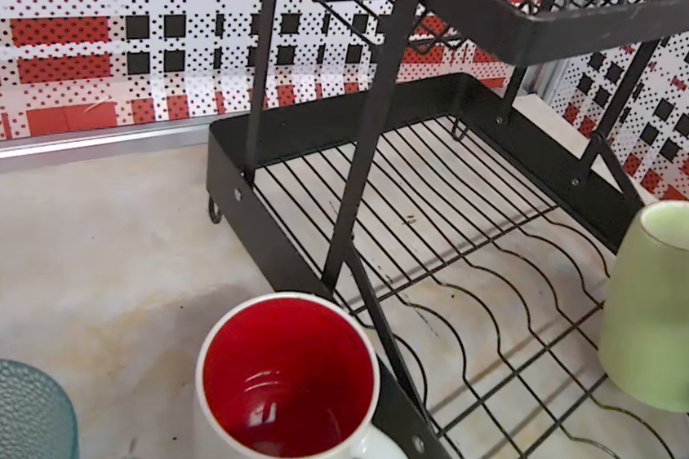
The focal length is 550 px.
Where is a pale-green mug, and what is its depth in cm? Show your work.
Pixel: (672, 305)
Edge pixels: (661, 407), (688, 202)
Size in pixels = √((688 - 661)² + (407 - 202)²) = 207 px
Actual size ≈ 12.1 cm
Depth = focal length × actual size / size in pixels = 550 × 12.1 / 207 = 32.1 cm
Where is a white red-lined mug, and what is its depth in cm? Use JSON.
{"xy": [286, 363], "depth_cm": 30.6}
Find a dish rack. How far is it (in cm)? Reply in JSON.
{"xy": [406, 203], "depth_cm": 48.8}
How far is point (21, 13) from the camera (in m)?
0.413
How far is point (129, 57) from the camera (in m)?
0.481
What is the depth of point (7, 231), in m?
0.367
